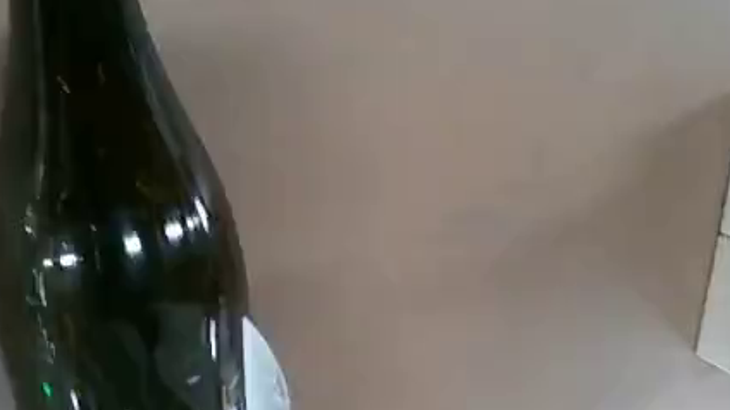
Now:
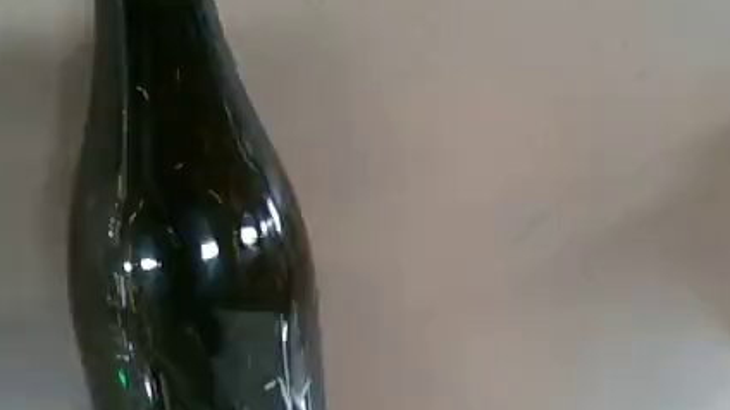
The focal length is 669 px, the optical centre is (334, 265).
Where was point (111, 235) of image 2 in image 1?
[28, 231]
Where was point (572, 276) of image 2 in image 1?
[517, 274]
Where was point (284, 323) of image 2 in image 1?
[212, 320]
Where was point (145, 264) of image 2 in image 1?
[65, 260]
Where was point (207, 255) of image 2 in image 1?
[131, 250]
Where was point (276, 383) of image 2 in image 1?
[200, 378]
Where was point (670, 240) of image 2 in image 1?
[613, 238]
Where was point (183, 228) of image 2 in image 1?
[107, 224]
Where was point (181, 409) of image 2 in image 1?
[108, 409]
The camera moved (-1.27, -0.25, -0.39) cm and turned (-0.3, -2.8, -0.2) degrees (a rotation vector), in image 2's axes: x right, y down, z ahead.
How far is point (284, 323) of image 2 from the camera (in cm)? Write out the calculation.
Match in image 1: (212, 320)
Lens distortion: small
Without the rotation = (212, 320) rotated by (0.3, 2.8, 0.2) degrees = (245, 316)
Shift in x = 245 - 284 = -39 px
Pixels from centre = 245 - 334 = -89 px
Depth = (focal length * move right - pixels from centre * move ahead) / shift = (669 * (-1.27) - (-89) * (-0.39)) / (-39) = (-849.63 - 34.71) / (-39) = -884.34 / (-39) = 22.7 cm
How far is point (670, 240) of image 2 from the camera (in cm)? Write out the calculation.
Match in image 1: (613, 238)
Lens distortion: small
Without the rotation = (613, 238) rotated by (0.3, 2.8, 0.2) degrees = (652, 235)
Shift in x = 652 - 670 = -18 px
Pixels from centre = 652 - 334 = 318 px
Depth = (focal length * move right - pixels from centre * move ahead) / shift = (669 * (-1.27) - 318 * (-0.39)) / (-18) = (-849.63 - (-124.02)) / (-18) = -725.61 / (-18) = 40.3 cm
